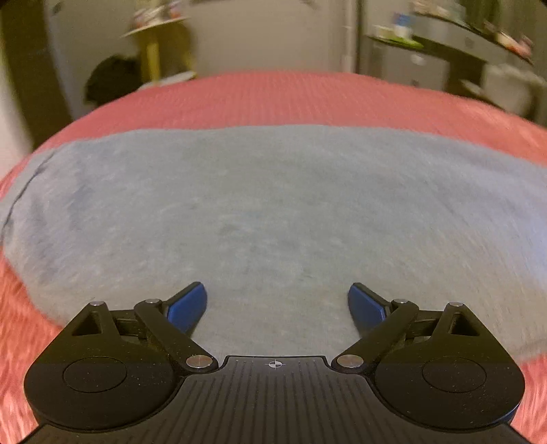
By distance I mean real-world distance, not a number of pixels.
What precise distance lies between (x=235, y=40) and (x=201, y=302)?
176.9cm

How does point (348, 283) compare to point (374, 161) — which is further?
point (374, 161)

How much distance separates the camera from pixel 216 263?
155mm

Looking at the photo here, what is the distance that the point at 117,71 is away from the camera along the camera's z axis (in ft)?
3.79

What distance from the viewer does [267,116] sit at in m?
0.32

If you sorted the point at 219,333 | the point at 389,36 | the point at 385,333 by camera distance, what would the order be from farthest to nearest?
the point at 389,36 → the point at 219,333 → the point at 385,333

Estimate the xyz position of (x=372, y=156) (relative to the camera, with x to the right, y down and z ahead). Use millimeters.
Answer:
(83, -64, 209)

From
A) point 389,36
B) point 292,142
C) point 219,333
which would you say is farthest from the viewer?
point 389,36

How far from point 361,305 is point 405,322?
3.9cm

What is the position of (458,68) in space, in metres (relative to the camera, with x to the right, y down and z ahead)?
(1.053, -0.946, 1.001)

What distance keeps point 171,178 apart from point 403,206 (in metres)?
0.19

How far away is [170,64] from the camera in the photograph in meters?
1.37

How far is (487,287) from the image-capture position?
0.13 metres

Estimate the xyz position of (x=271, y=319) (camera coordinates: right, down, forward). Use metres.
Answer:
(-0.003, 0.047, 0.130)

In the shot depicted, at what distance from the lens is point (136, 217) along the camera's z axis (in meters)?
0.18

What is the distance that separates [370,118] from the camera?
326 mm

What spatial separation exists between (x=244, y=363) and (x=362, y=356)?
0.110ft

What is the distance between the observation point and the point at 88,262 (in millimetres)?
150

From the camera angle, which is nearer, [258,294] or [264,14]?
[258,294]

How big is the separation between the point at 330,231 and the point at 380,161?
88 mm

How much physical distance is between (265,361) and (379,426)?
35 mm

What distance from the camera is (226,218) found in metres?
0.18

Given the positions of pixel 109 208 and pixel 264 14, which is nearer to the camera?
pixel 109 208
